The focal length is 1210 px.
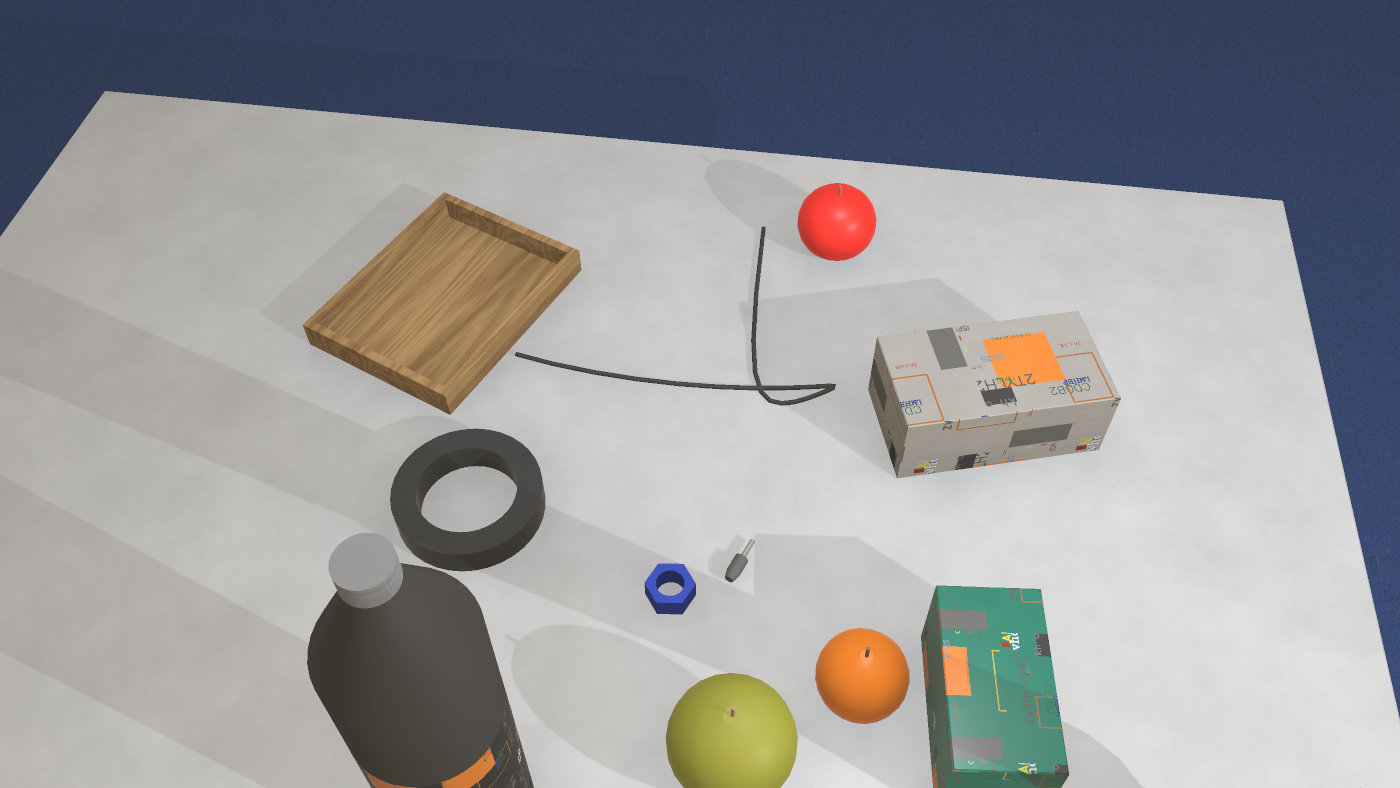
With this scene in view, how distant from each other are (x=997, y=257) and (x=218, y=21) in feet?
6.026

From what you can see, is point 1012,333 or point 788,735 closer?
point 788,735

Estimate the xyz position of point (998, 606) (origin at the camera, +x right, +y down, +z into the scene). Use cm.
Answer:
(19.5, 13.9, 79.4)

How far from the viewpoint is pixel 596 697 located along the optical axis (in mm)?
834

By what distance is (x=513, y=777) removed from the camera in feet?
2.320

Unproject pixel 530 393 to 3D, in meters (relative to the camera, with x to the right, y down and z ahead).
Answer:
(-0.140, 0.000, 1.000)

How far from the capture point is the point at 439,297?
41.87 inches

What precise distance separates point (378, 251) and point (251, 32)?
146.3 cm

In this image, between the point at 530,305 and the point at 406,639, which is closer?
the point at 406,639

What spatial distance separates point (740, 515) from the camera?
925 millimetres

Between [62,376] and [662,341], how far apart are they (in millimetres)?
501

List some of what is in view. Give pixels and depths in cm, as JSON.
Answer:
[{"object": "bottle", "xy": [412, 675], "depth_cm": 56.9}]

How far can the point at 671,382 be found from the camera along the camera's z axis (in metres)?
1.002

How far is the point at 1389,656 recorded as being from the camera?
4.955 ft

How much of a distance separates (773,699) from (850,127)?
1.553 metres

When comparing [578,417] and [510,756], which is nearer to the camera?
[510,756]

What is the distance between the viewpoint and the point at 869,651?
78.3 cm

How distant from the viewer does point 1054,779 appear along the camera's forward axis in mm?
731
